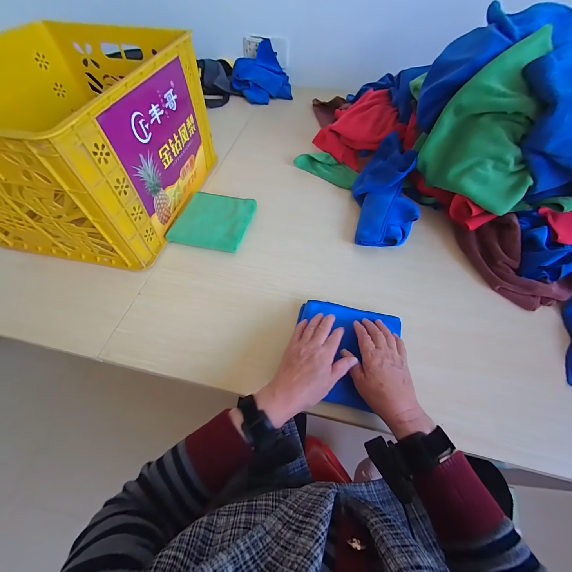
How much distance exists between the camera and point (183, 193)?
0.667 m

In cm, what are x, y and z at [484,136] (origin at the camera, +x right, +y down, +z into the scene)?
(39.0, -29.3, 51.1)

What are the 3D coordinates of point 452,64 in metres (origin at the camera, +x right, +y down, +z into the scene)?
(0.337, -0.447, 0.525)

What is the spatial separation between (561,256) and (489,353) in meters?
0.238

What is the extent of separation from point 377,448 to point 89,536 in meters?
0.317

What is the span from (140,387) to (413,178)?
222.8 centimetres

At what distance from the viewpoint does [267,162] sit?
0.796 meters

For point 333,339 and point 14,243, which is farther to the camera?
point 14,243

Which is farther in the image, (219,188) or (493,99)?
(219,188)

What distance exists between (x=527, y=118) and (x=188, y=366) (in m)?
0.786

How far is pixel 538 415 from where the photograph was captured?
0.415 meters

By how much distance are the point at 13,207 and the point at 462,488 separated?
0.797 metres

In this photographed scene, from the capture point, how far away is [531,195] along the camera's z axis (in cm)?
53.4

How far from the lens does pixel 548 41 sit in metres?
0.469

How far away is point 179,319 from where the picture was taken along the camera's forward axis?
0.504 metres

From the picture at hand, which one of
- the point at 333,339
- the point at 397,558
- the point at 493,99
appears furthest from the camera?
the point at 493,99

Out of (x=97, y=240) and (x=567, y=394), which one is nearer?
(x=567, y=394)

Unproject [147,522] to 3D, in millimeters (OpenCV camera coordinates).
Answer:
(-136, 232, 255)

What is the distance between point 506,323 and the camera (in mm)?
490

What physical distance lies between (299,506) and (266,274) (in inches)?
16.87

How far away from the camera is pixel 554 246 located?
518 mm

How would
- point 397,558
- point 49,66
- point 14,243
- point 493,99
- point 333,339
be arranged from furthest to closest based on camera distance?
point 49,66 → point 14,243 → point 493,99 → point 333,339 → point 397,558

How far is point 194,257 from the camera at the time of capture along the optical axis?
55.8cm
